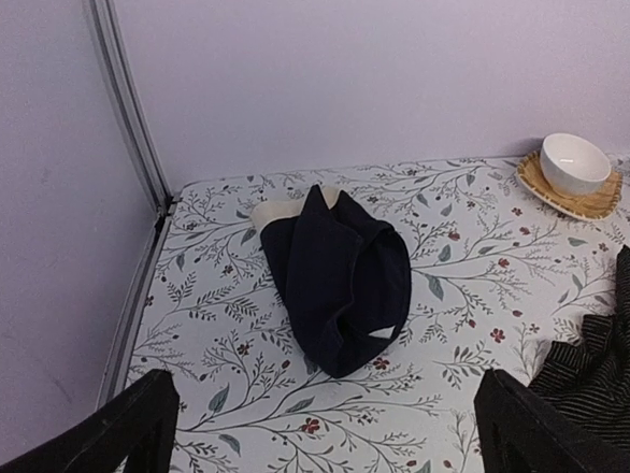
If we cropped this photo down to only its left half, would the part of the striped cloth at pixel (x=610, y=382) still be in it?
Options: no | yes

no

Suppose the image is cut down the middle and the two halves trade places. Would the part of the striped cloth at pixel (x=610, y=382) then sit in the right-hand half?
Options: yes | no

no

